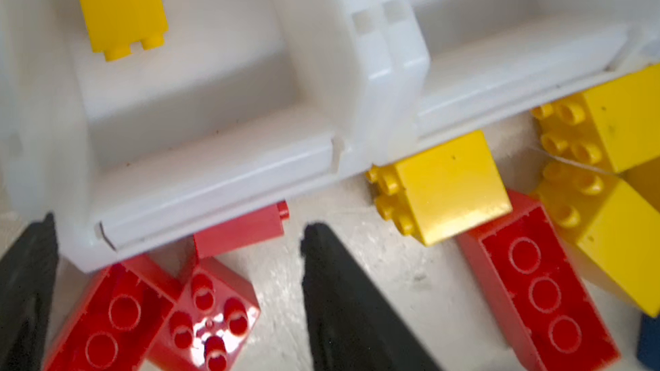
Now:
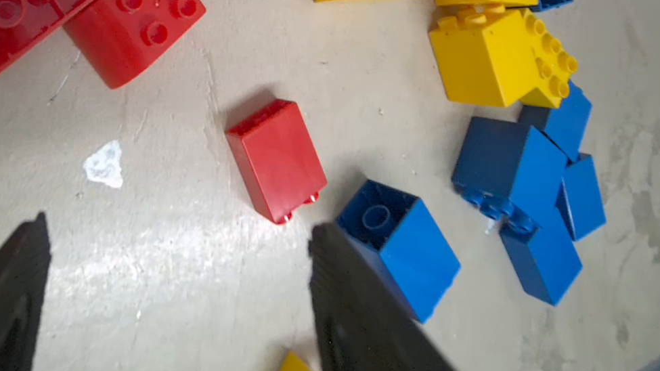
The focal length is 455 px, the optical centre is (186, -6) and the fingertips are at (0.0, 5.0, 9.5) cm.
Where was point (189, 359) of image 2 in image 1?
out of view
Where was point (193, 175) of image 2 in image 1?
out of view
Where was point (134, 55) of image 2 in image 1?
out of view
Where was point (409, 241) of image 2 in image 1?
out of view
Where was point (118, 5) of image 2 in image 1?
[174, 342]
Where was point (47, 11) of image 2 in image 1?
out of view
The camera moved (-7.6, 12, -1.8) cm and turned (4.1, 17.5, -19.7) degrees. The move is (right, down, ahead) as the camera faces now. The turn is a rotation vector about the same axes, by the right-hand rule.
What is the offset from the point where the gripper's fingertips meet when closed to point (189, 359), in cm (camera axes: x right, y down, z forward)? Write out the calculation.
In image 1: out of view, so can't triangulate
Depth by eye ≈ 18.7 cm
Right of the camera ≈ 0.1 cm
Down from the camera ≈ 14.1 cm
Offset = (right, down, depth) − fingertips = (0.1, 14.1, 18.7) − (0.0, 5.0, 9.5) = (0.1, 9.1, 9.2) cm
Between the fingers? no
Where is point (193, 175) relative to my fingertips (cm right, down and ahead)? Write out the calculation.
In image 1: out of view, so can't triangulate
Depth by eye ≈ 19.6 cm
Right of the camera ≈ 0.3 cm
Down from the camera ≈ 7.3 cm
Offset = (right, down, depth) − fingertips = (0.3, 7.3, 19.6) − (0.0, 5.0, 9.5) = (0.3, 2.3, 10.1) cm
Between the fingers? no
